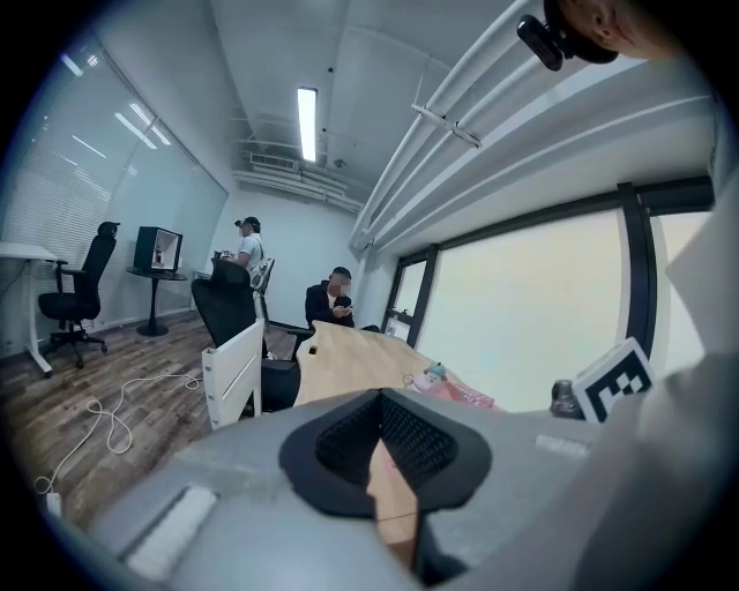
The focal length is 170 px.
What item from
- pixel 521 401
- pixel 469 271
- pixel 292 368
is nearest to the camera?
pixel 292 368

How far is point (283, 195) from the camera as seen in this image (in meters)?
3.118

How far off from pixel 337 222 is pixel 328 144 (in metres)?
1.536

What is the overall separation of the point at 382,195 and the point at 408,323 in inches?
55.85

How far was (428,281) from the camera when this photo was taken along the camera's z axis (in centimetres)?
179.1

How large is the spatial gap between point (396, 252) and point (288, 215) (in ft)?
8.085

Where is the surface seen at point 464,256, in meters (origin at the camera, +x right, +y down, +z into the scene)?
(0.821, -0.384, 1.440)

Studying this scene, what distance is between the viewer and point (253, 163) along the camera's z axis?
7.607 feet

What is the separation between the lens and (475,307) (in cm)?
122.8

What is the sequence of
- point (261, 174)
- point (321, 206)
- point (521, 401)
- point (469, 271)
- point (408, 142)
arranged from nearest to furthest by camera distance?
point (521, 401), point (408, 142), point (469, 271), point (261, 174), point (321, 206)

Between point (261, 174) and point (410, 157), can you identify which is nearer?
point (410, 157)

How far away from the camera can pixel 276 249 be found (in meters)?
3.175

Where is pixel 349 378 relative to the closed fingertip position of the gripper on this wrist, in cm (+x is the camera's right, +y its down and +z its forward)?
(-9.3, 22.3, 46.6)

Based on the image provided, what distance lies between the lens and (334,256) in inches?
138.50

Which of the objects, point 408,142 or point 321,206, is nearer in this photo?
point 408,142

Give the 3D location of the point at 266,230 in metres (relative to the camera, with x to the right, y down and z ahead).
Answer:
(-2.185, -1.408, 3.073)

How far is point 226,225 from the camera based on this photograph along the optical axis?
2.790 meters

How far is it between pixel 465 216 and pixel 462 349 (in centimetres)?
101.3

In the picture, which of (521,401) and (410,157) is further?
(410,157)

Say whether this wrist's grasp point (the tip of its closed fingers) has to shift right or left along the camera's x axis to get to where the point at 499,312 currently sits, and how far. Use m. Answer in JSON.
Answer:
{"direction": "right", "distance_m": 0.838}

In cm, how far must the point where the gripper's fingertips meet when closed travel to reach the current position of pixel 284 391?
72.6

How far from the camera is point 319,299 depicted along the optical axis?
153.5 cm

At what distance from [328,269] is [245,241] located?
6.582 ft

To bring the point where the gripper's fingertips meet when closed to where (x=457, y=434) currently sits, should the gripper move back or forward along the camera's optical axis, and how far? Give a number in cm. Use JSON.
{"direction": "back", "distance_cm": 5.2}

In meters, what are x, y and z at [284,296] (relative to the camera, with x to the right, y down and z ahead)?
(-1.798, -0.065, 3.287)

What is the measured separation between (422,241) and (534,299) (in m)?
1.285

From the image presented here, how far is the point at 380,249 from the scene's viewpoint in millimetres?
2881
